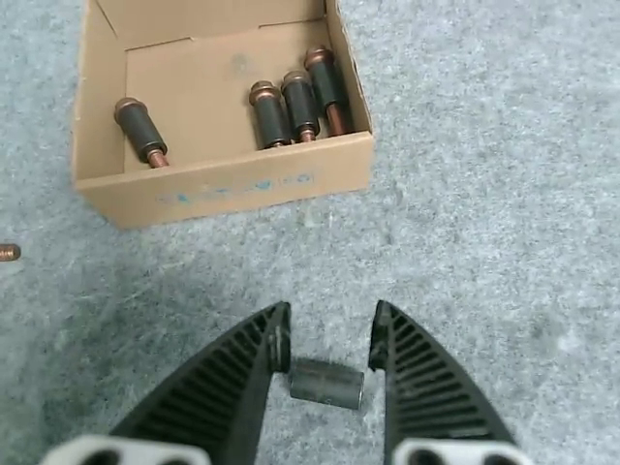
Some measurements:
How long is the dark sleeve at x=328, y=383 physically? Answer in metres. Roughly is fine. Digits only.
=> 0.04
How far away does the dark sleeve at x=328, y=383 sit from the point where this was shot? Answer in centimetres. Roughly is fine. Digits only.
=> 21
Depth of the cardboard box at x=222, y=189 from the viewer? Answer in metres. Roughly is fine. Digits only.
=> 0.24
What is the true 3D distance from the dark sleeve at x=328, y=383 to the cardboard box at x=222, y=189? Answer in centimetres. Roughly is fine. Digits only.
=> 11
